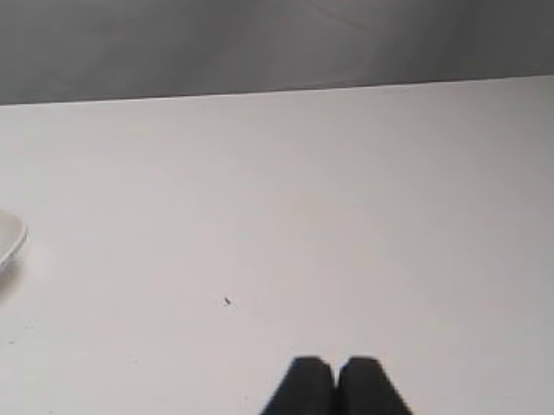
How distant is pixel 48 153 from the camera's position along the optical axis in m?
0.578

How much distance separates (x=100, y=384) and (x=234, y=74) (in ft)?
1.862

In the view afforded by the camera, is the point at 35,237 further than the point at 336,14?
No

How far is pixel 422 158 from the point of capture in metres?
0.551

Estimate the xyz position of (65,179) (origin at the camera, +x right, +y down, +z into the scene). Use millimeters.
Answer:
(-144, -19, 545)

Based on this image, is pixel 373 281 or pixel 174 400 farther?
pixel 373 281

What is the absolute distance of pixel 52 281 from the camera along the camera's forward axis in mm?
444

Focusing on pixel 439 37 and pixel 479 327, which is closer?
pixel 479 327

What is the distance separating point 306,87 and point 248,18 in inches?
4.02

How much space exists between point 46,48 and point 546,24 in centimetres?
55.4

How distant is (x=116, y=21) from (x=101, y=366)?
553 millimetres

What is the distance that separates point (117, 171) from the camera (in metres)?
0.551

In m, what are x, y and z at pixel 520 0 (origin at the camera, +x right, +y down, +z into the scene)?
(0.270, -0.229, 0.861)

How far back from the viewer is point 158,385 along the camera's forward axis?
370 mm

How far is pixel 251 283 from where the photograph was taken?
1.427 feet

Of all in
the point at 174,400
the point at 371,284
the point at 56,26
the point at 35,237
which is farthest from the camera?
the point at 56,26

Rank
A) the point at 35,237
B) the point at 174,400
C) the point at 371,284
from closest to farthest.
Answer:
the point at 174,400 → the point at 371,284 → the point at 35,237

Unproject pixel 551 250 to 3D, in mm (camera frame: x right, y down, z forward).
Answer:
(162, 25, 451)

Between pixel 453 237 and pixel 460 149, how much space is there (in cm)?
11.6

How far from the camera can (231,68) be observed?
0.886 meters

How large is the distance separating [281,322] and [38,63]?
57.7 centimetres

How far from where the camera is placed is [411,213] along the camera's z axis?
490 mm

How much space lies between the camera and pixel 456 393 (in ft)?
1.171
